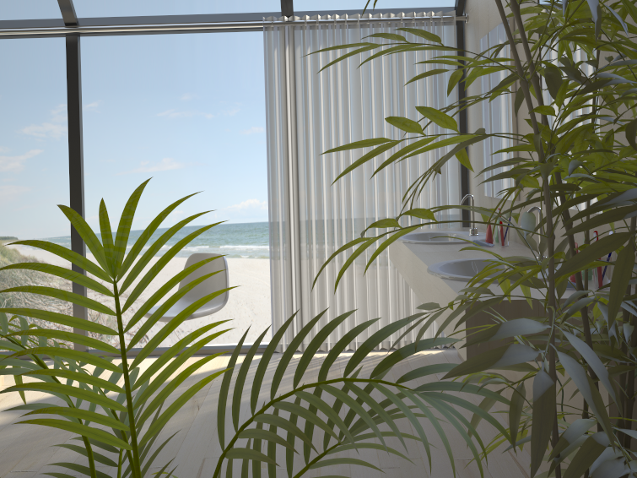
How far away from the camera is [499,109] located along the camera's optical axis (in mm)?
3704

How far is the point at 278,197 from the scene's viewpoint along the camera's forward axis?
15.1 ft

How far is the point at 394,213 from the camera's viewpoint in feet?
15.1

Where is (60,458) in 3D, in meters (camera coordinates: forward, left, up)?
(3.17, 1.06, -0.90)

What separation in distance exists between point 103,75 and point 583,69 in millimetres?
13082

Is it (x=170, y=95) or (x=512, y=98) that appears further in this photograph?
(x=170, y=95)

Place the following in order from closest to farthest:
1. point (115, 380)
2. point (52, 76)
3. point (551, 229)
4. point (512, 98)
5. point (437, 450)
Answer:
point (551, 229), point (115, 380), point (437, 450), point (512, 98), point (52, 76)

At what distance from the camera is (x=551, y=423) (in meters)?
0.73

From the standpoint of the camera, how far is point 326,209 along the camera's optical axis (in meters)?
4.66

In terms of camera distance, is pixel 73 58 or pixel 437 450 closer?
pixel 437 450

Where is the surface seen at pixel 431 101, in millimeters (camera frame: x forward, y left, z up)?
(4554, -698, 845)

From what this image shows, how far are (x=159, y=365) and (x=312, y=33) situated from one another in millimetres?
3862

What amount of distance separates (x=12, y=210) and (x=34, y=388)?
14063 mm

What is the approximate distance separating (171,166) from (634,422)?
43.7ft

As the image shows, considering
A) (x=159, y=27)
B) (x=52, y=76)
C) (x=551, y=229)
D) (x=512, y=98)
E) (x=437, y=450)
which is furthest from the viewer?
(x=52, y=76)

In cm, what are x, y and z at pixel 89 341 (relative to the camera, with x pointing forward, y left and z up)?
(89, 27, -12)

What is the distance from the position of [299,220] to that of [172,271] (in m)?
10.8

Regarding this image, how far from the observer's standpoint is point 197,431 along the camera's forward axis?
11.3ft

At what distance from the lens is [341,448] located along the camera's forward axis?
1036mm

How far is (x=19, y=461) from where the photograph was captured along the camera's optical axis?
10.3 ft

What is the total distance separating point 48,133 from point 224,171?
3433mm

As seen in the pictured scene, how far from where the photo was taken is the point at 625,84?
4.01 ft
